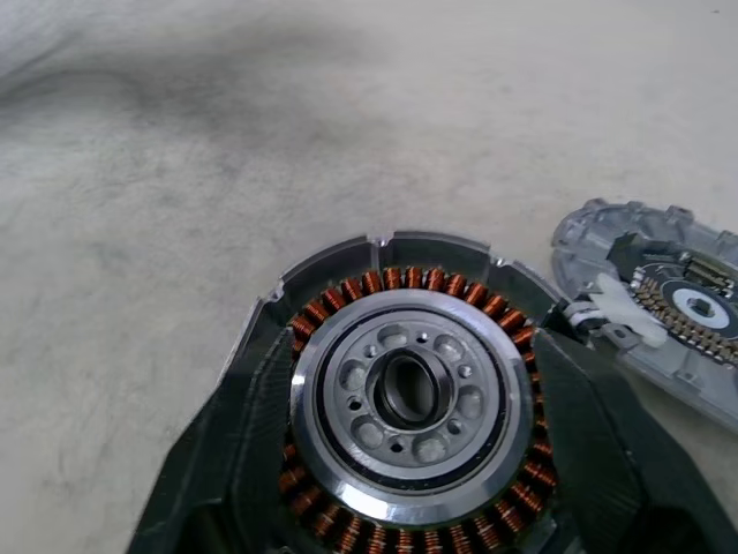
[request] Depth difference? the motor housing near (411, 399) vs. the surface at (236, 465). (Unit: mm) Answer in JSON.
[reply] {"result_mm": 41}
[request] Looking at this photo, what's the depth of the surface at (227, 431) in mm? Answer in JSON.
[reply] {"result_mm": 71}
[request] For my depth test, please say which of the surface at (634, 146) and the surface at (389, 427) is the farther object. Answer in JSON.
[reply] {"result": "surface at (634, 146)"}
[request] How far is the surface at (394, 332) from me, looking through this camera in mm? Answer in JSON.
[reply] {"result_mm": 116}
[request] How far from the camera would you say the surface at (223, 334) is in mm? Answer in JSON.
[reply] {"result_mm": 137}
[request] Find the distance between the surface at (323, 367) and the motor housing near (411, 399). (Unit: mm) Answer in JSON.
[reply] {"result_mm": 22}
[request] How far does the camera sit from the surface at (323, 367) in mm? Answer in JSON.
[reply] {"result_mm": 111}
